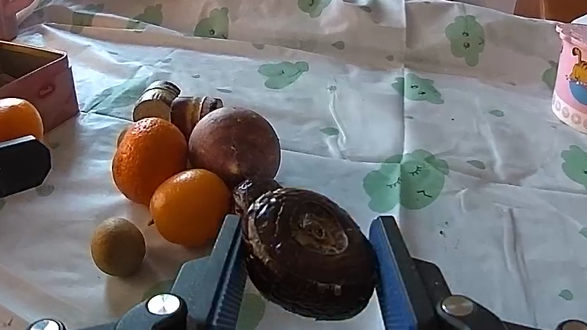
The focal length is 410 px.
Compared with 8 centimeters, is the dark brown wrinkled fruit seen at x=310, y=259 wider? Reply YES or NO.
NO

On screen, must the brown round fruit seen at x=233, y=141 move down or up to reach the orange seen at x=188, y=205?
down

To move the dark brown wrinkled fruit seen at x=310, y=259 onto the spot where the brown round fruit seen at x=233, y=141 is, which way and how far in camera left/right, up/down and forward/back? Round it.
4 centimeters left; 2 centimeters up; 10 centimeters forward

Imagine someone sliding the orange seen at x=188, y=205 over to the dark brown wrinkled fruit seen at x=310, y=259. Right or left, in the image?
right

